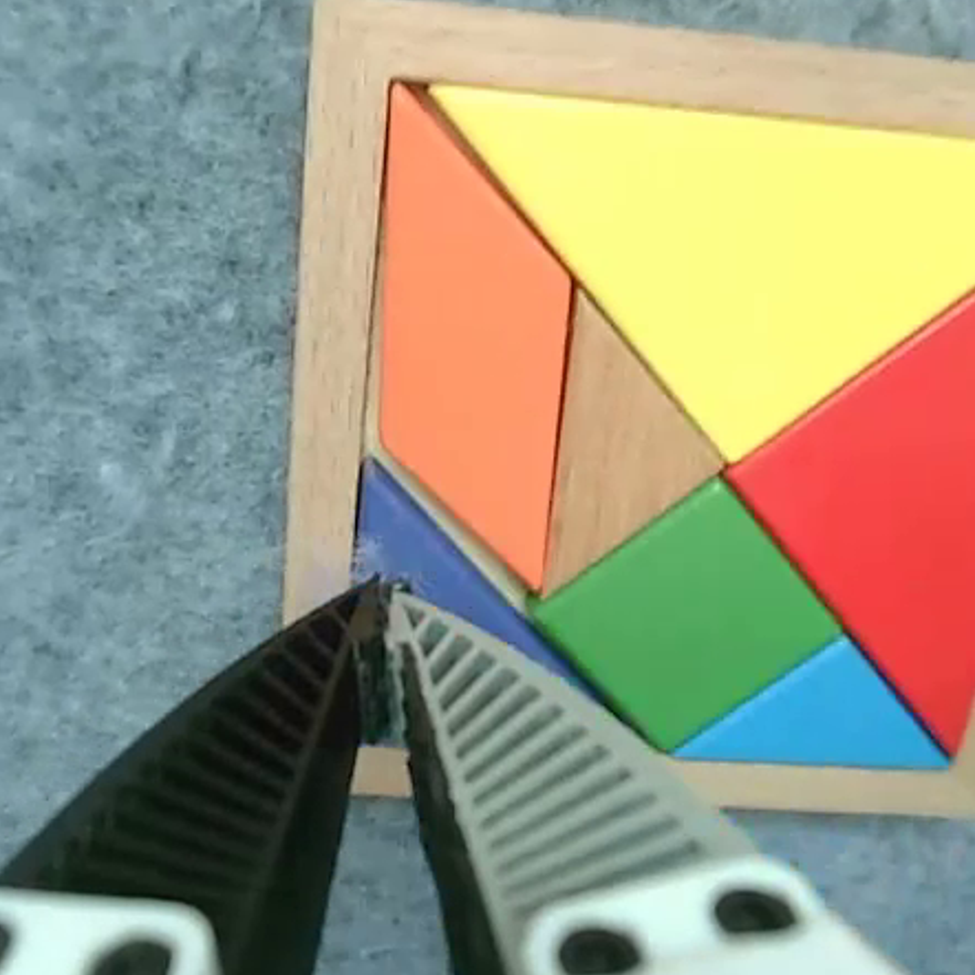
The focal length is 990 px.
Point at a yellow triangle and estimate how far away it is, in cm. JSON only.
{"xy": [762, 254], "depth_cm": 13.7}
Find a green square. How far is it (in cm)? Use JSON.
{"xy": [693, 614], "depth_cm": 15.4}
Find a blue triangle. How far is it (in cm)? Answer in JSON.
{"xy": [830, 713], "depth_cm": 16.1}
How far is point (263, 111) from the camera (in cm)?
13.7
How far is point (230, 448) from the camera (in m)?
0.15
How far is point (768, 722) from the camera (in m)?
0.16
